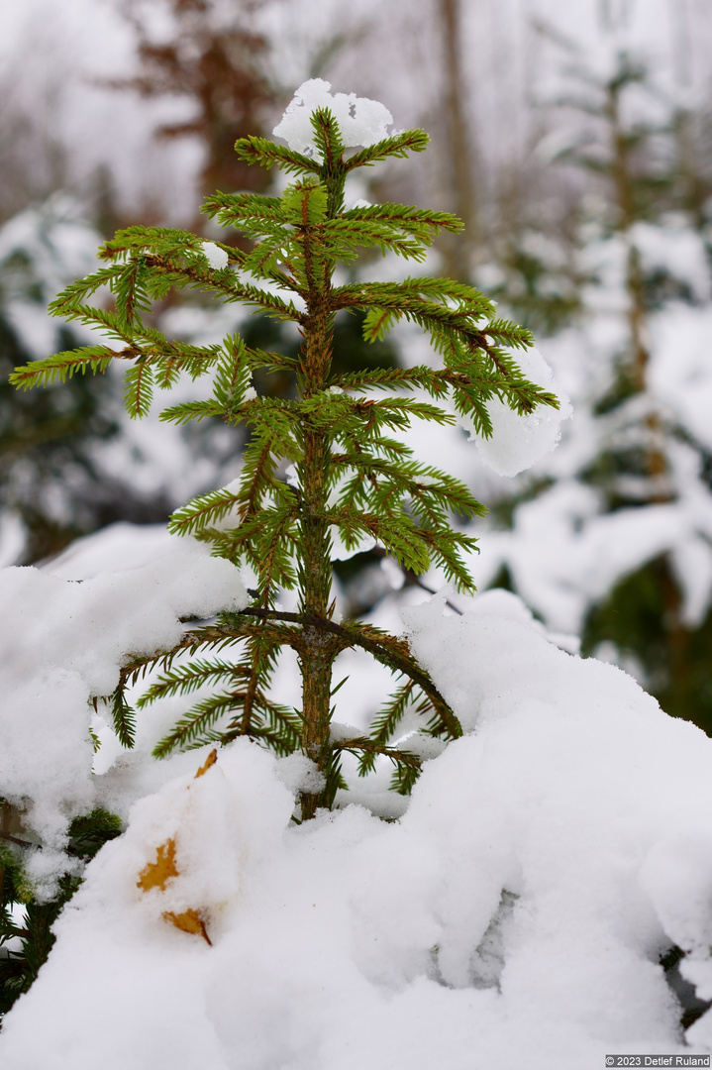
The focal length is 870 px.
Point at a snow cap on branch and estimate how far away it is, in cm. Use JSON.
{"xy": [346, 111], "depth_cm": 40.7}
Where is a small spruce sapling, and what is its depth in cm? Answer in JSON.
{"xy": [306, 441], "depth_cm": 42.9}
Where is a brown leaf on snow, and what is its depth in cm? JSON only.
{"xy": [170, 871], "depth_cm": 34.7}
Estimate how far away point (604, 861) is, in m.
0.330
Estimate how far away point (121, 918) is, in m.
0.354
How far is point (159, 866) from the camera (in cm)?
35.0
